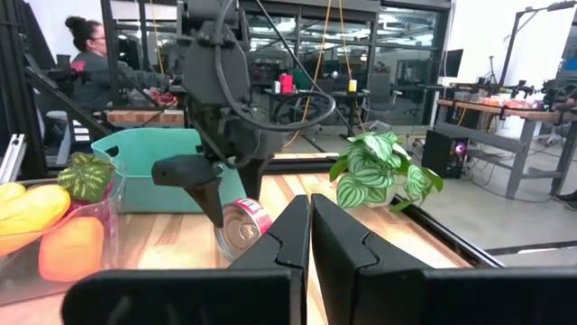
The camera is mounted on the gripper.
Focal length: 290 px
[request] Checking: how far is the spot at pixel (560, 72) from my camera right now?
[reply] 3.04 m
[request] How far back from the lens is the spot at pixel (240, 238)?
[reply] 0.38 m
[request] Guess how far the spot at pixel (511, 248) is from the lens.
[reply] 2.04 m
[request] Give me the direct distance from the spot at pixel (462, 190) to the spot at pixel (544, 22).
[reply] 2.29 m
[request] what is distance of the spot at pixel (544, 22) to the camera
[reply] 3.43 m
